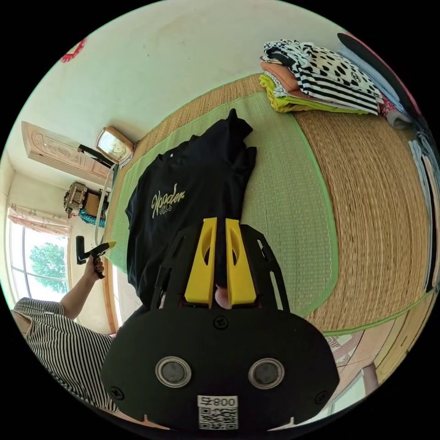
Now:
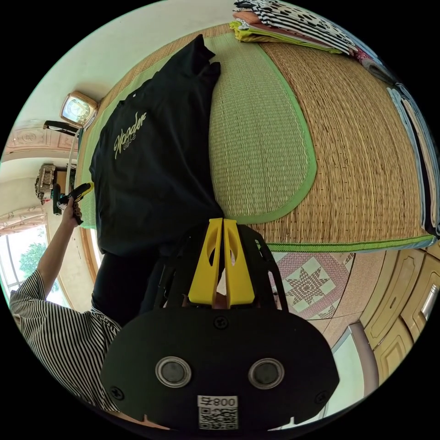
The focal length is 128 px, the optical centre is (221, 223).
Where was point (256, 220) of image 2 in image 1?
hidden
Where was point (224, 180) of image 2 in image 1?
hidden
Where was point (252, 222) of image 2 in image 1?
hidden
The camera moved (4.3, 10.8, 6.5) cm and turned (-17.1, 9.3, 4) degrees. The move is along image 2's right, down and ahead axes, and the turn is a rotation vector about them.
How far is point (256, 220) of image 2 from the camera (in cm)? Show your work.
Same point in image 1: hidden, so can't triangulate
Depth by eye ~ 18.1 cm
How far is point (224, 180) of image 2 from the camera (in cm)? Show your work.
Same point in image 1: hidden, so can't triangulate
Depth by eye ~ 19.2 cm
